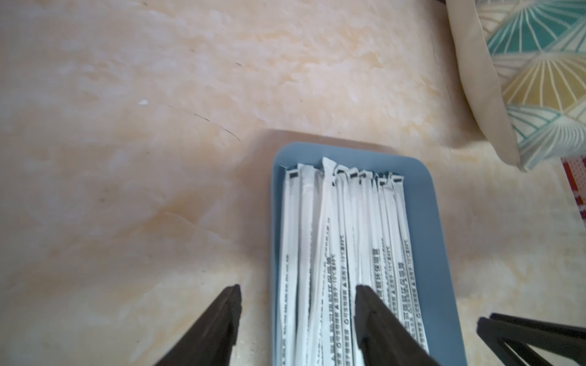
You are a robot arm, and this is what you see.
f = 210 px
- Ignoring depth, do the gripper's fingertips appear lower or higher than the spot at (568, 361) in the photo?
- higher
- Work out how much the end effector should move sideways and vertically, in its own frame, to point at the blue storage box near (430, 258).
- right 146 mm, down 82 mm
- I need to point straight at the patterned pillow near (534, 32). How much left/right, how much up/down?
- right 297 mm, up 127 mm
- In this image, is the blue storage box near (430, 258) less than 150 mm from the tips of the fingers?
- nope
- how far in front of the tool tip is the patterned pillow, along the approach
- about 242 mm
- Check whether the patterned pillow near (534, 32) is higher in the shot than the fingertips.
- yep
